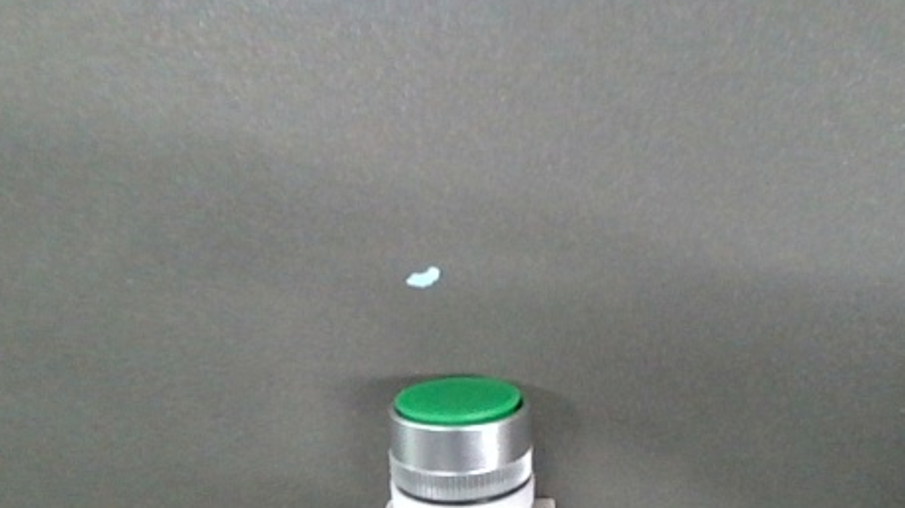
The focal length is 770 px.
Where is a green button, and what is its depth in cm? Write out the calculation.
Pixel: (451, 402)
Endpoints: (396, 401), (520, 401)
Size in the image = 520 - 396 = 124 px
Actual size ≈ 2.4 cm
Depth = focal length · actual size / size in the image = 770 · 2.4 / 124 = 14.9 cm
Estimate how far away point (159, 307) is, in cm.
16.1
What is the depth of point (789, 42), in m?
0.14
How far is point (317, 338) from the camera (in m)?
0.16
